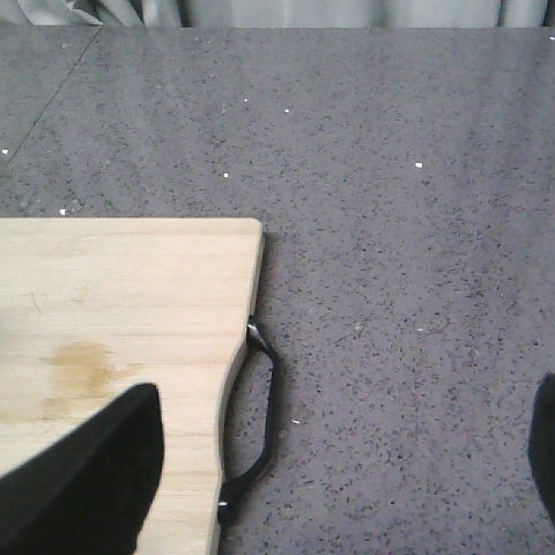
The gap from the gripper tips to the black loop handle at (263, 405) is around 8.0 inches.
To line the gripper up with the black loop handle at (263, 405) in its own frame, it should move 1.9 inches left and 4.3 inches down.
